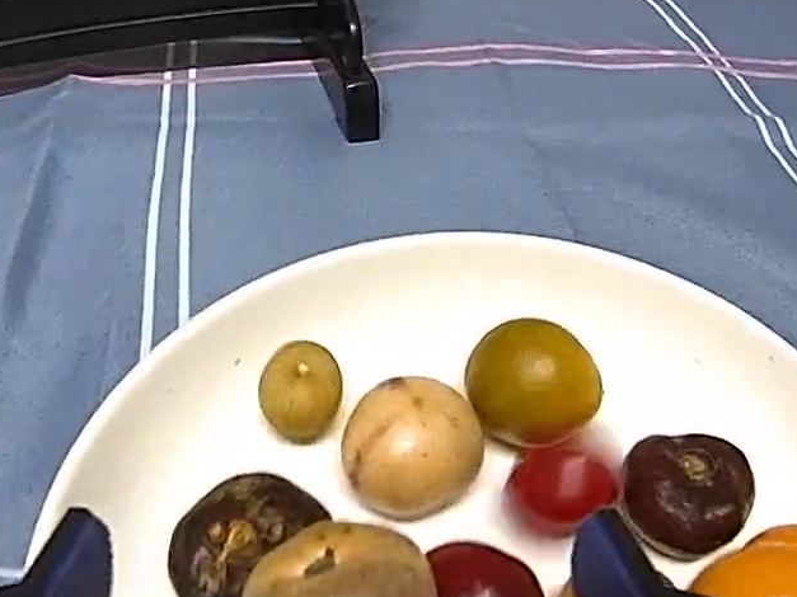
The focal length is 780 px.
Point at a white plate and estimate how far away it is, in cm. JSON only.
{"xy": [709, 361], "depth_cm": 24.3}
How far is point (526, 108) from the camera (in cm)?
37.5
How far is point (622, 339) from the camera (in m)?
0.25
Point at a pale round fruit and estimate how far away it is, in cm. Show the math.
Pixel: (413, 449)
Endpoints: (352, 413), (470, 485)
Apparent size = √((470 − 352)² + (485 − 413)²) = 138 px
Physical size ≈ 3.9 cm
Depth = focal length × physical size / apparent size = 780 × 3.9 / 138 = 22.0 cm
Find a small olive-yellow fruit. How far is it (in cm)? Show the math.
Pixel: (301, 391)
Endpoints: (299, 341), (299, 443)
Apparent size = 443 − 341 = 102 px
Physical size ≈ 3.1 cm
Depth = focal length × physical size / apparent size = 780 × 3.1 / 102 = 23.7 cm
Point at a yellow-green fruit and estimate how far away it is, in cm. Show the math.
Pixel: (530, 381)
Endpoints: (475, 410), (588, 353)
Apparent size = √((588 − 475)² + (410 − 353)²) = 127 px
Physical size ≈ 3.8 cm
Depth = focal length × physical size / apparent size = 780 × 3.8 / 127 = 23.3 cm
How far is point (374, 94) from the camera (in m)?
0.36
